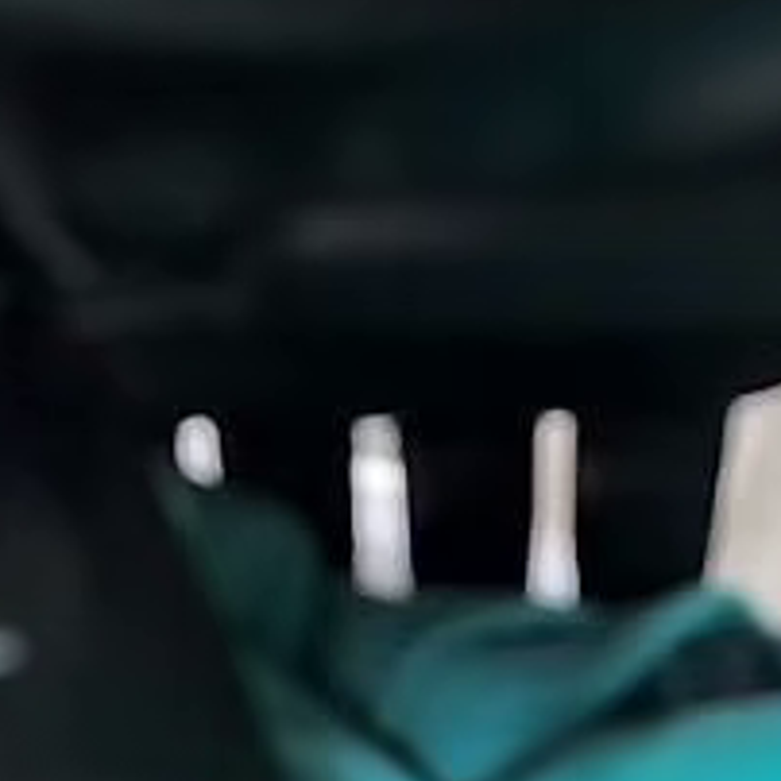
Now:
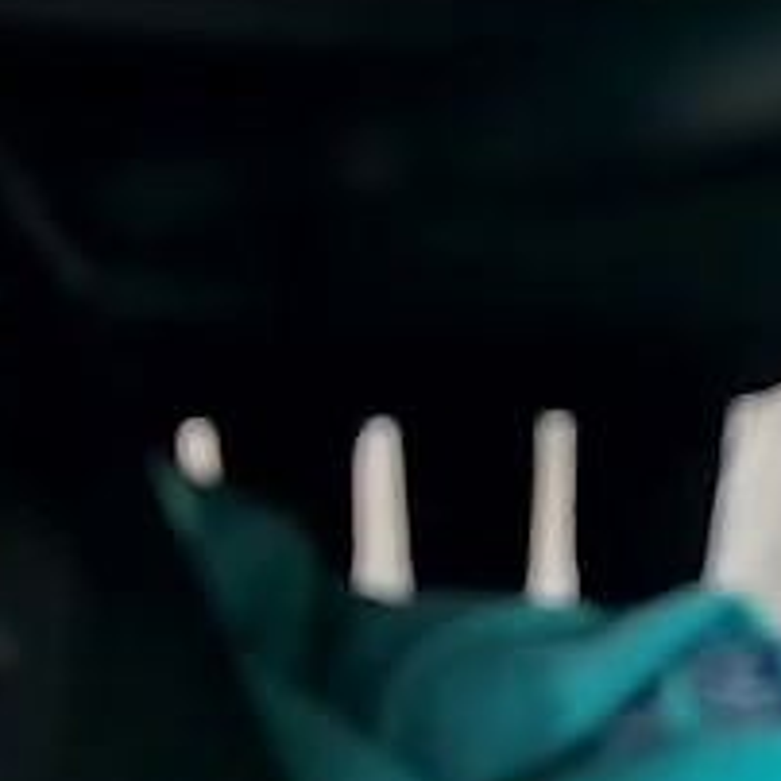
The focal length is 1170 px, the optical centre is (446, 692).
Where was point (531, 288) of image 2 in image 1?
on the gripper
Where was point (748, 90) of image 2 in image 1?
on the gripper
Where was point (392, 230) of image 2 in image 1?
on the gripper
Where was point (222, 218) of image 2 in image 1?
on the gripper
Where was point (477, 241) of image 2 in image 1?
on the gripper
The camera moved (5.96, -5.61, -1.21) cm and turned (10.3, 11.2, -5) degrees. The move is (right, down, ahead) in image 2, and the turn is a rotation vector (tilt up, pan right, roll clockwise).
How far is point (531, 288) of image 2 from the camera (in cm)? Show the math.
Match in image 1: it moves with the camera, so can't triangulate
Depth by eye: about 6.7 cm
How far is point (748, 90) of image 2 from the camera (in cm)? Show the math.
Match in image 1: it moves with the camera, so can't triangulate
Depth by eye: about 5.6 cm
